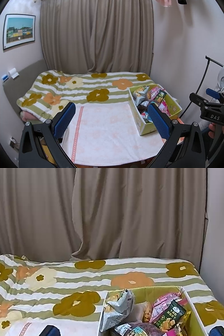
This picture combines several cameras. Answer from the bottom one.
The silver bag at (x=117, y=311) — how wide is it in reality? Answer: 6.5 centimetres.
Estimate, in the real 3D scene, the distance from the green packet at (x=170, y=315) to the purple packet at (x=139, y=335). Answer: 10.9 centimetres.
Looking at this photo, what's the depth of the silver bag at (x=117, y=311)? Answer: 41.6 centimetres.
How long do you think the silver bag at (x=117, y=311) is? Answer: 9.8 centimetres.
